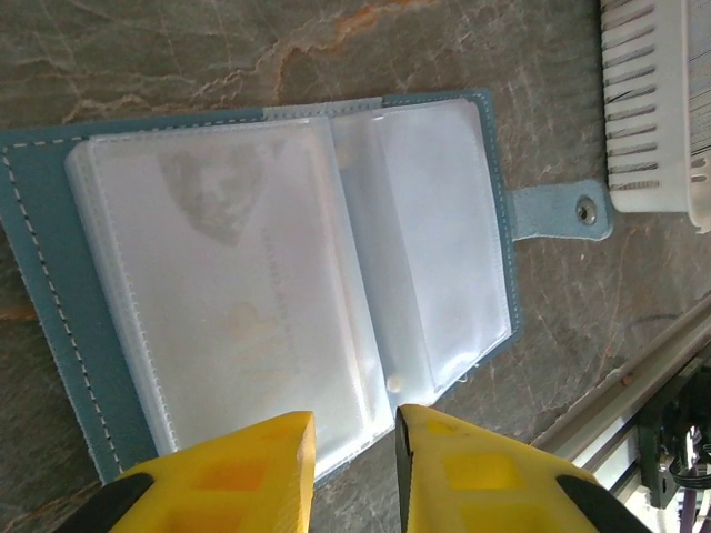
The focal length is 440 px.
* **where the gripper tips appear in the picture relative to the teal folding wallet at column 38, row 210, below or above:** below
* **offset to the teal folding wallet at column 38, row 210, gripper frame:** left by 6 cm, then up by 5 cm, then forward by 1 cm
